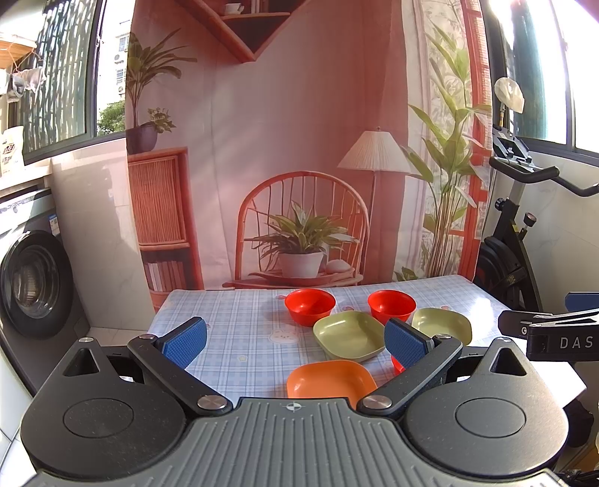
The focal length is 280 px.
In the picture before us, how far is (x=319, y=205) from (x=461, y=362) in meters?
0.766

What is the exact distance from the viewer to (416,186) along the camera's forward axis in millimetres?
832

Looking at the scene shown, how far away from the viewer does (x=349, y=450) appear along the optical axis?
44 millimetres

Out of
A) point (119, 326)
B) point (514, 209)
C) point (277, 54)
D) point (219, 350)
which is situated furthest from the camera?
point (119, 326)

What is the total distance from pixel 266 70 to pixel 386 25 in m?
0.415

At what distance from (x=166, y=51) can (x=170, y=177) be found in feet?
1.293

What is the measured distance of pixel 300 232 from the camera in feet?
2.796

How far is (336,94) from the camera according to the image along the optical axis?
70.0cm

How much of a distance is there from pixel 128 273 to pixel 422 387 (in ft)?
4.792

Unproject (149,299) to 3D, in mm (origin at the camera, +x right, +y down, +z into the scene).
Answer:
(-748, 240, 1301)

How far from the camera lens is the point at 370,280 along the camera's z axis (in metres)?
0.958

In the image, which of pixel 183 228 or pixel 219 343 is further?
pixel 183 228

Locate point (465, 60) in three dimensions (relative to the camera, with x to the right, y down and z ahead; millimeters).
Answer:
(606, -679, 664)

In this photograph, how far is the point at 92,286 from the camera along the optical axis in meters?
1.243

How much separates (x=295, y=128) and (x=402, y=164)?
34.7cm

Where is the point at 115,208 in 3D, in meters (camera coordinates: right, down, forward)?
(-0.843, -0.214, 1.117)

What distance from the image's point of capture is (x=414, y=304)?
2.021 feet

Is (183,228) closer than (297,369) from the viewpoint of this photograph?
No

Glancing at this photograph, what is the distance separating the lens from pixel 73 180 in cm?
103.6

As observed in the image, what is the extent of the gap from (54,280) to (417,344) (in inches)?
60.06

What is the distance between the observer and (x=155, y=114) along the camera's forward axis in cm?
66.7

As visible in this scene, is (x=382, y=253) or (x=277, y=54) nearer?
(x=277, y=54)

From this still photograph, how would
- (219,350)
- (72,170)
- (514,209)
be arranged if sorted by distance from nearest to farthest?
(219,350)
(514,209)
(72,170)
